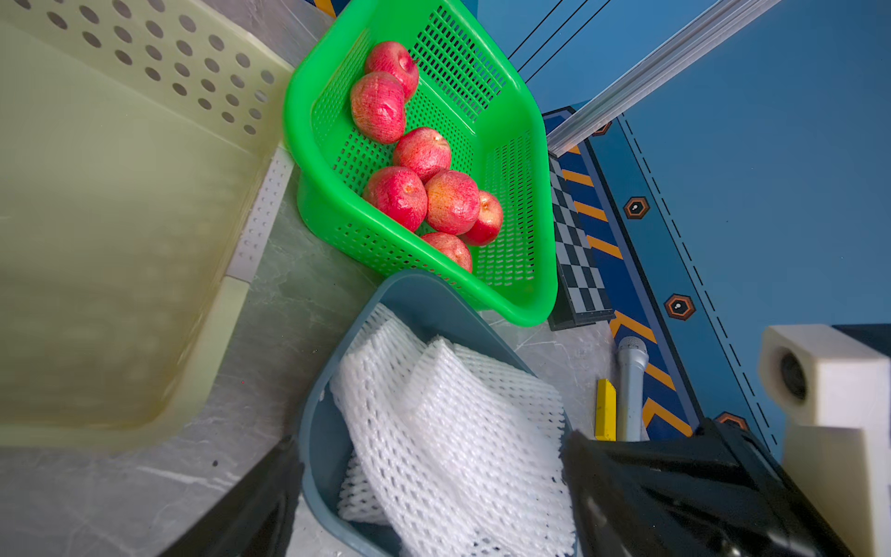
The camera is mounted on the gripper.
hmm, the red apple located at [376, 93]... left of my hand or right? Left
Vertically, in the tool's frame, how far is it from the tool tip's line to the red apple located at [376, 93]? Up 0.097 metres
Report the distance the red apple located at [376, 93] lies ahead of the fingertips along the gripper's heading. 0.278 metres
Give the horizontal offset in the image from the fingertips to the blue bin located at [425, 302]. Left 0.008 metres
Along the gripper's pointing direction, would the blue bin lie beyond a 0.072 metres advance? Write 1 for yes and 0 for no. 1
